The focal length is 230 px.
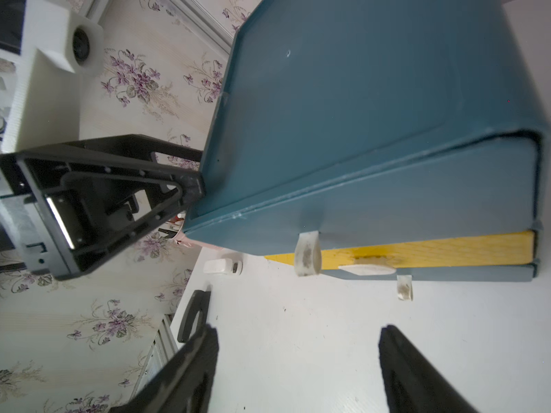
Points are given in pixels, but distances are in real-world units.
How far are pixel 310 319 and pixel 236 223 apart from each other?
0.823 ft

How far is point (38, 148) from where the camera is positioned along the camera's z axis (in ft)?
0.418

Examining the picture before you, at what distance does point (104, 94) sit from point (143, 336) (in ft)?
1.939

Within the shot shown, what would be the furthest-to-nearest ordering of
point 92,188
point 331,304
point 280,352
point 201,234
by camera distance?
point 280,352 → point 331,304 → point 201,234 → point 92,188

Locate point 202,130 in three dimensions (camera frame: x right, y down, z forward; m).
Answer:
(-0.207, -0.203, 0.685)

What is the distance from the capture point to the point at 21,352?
0.547m

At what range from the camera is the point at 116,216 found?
0.158 metres

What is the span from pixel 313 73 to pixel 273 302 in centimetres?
35.0

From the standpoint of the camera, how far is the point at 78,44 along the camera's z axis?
0.157 metres

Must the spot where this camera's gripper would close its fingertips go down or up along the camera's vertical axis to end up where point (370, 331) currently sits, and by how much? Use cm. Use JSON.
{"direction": "down", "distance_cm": 8.5}

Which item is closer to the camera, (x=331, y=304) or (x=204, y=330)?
(x=204, y=330)

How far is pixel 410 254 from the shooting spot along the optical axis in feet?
0.467

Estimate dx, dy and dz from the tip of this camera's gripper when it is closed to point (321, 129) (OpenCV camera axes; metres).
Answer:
(0.013, -0.081, 0.004)

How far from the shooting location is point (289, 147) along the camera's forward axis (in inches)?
4.45

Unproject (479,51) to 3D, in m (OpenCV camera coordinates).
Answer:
(0.056, -0.039, 0.059)

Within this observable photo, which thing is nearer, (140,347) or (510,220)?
(510,220)

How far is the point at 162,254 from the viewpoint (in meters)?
0.674

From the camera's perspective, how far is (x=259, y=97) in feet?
0.535

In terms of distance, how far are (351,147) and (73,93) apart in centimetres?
19.6

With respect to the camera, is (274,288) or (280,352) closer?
(280,352)

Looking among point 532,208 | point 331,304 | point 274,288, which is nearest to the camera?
point 532,208

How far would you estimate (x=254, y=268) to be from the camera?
18.05 inches

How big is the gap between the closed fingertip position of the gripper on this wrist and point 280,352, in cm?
29.8

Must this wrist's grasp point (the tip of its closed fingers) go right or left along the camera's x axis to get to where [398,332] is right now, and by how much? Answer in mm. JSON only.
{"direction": "right", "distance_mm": 38}

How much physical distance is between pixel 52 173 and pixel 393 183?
0.532 feet

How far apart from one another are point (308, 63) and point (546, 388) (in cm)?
27.3

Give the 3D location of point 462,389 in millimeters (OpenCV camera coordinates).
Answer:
(164, 149, 191)
